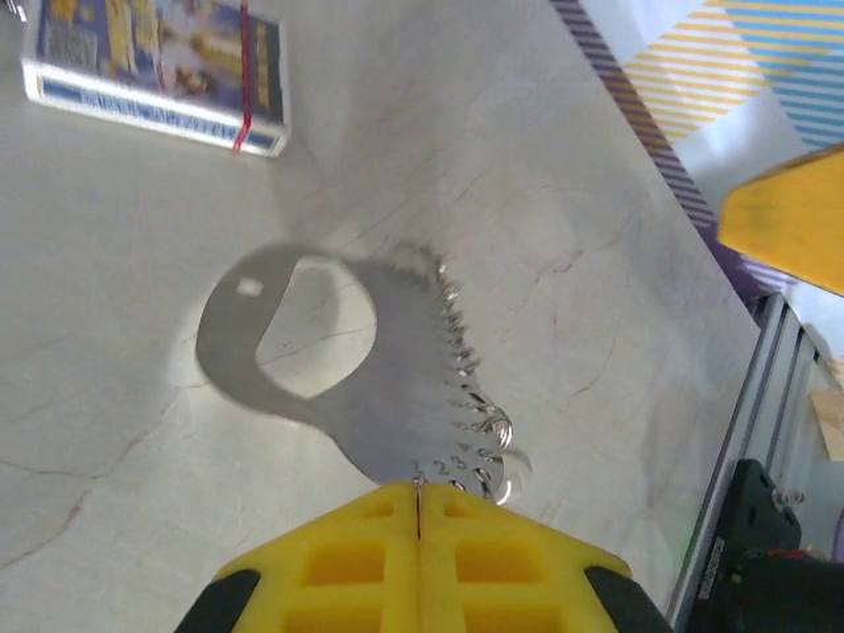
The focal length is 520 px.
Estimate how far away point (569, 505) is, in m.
0.261
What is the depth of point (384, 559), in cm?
7.0
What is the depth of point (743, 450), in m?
0.374
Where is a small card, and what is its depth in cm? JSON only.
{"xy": [827, 401], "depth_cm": 45.4}
